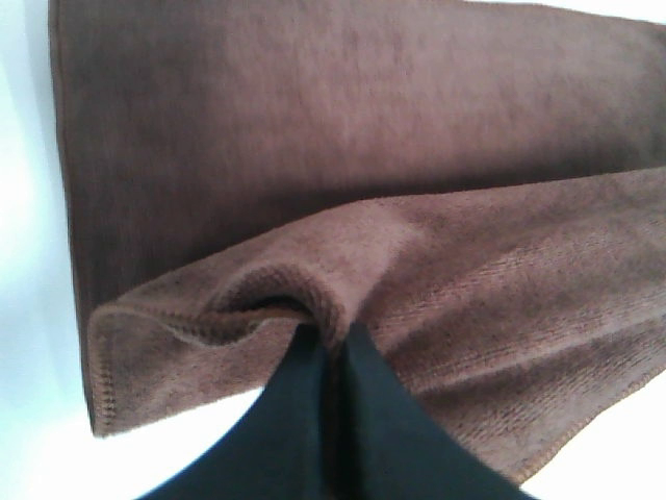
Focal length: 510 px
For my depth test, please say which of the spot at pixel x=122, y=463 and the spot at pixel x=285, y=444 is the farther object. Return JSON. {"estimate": "spot at pixel x=122, y=463"}
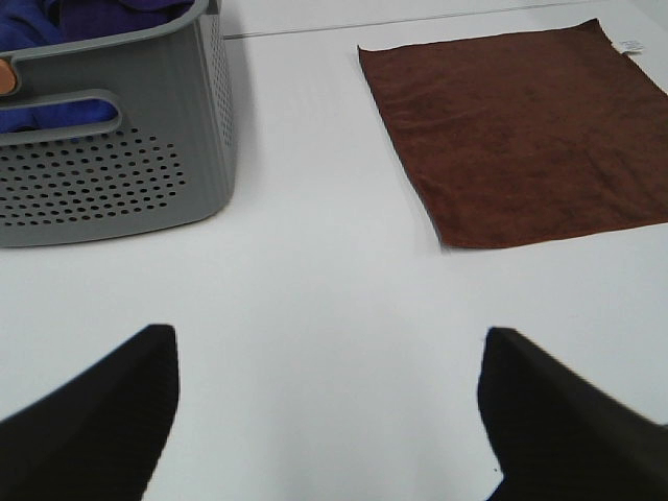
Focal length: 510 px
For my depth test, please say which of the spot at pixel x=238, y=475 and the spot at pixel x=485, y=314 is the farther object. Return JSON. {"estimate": "spot at pixel x=485, y=314"}
